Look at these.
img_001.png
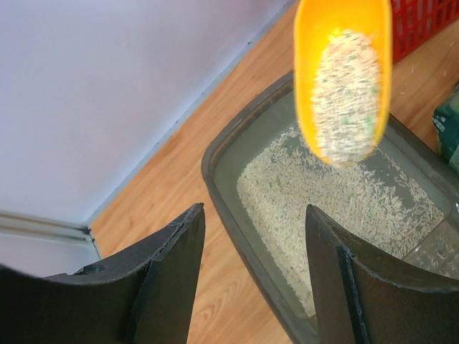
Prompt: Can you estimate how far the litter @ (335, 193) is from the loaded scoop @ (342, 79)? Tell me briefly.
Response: Around 274 millimeters.

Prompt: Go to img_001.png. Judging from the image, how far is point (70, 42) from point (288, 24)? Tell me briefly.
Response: roughly 381 millimeters

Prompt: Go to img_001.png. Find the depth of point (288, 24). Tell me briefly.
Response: I'd say 594 millimeters.

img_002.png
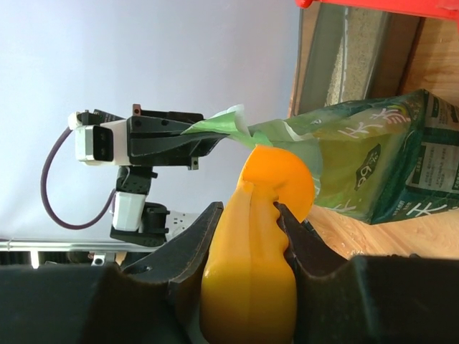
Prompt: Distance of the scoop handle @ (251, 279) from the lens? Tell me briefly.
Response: That's 71 millimeters.

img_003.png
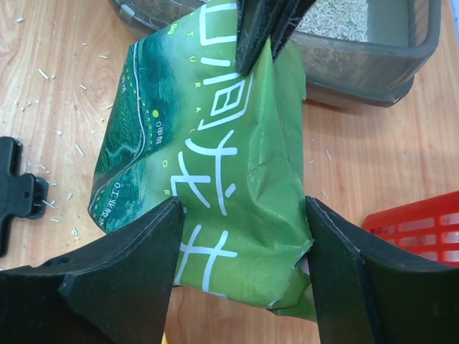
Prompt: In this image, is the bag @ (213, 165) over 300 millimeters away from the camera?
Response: no

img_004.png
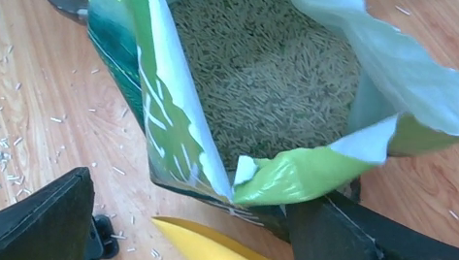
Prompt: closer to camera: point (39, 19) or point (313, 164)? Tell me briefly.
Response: Point (313, 164) sits closer.

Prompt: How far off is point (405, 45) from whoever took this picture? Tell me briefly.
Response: Its depth is about 113 millimeters.

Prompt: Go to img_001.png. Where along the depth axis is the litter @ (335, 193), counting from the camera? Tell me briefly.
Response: Close to 436 millimeters.

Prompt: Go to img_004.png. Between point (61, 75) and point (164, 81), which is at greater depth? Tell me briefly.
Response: I think point (61, 75).

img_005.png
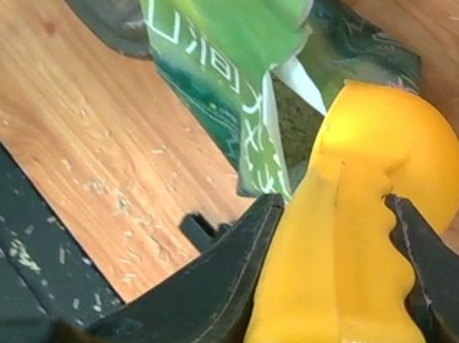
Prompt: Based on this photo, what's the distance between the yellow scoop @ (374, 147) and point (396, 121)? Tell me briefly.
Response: I get 13 millimeters.

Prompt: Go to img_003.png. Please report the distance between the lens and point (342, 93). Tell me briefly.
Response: I'd estimate 313 millimeters.

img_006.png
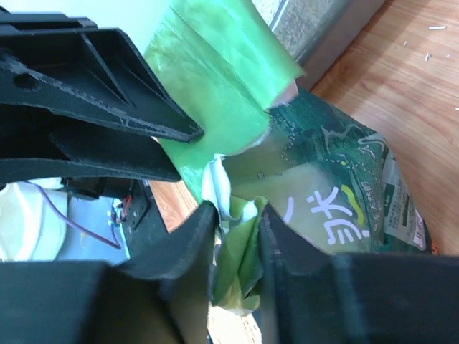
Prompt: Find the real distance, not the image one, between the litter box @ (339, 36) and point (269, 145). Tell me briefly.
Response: Estimated: 191 millimeters.

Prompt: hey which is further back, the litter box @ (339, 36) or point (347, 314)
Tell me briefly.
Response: The more distant is the litter box @ (339, 36).

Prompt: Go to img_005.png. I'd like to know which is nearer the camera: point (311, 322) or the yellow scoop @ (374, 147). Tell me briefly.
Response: I'd say point (311, 322).

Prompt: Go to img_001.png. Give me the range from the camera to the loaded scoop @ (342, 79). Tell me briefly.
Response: Maybe 190 millimeters.

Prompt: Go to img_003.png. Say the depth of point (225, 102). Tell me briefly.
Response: Around 157 millimeters.

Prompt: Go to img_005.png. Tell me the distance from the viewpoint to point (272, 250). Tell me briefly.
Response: 105 millimeters or so.

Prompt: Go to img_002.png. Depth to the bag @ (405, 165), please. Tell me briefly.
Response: The camera is 296 millimeters from the bag @ (405, 165).

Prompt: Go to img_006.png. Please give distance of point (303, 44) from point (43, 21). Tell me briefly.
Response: 218 millimeters or so.

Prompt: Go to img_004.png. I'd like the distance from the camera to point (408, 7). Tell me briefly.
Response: Looks like 367 millimeters.

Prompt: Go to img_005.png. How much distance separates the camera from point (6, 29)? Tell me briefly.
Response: I'd estimate 671 millimeters.

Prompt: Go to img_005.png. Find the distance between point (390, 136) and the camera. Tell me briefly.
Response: Looks like 174 millimeters.

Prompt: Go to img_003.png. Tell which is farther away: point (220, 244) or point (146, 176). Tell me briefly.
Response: That would be point (146, 176).

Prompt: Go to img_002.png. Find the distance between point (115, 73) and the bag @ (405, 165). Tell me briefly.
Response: Around 853 millimeters.

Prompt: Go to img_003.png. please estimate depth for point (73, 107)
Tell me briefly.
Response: 295 millimeters.

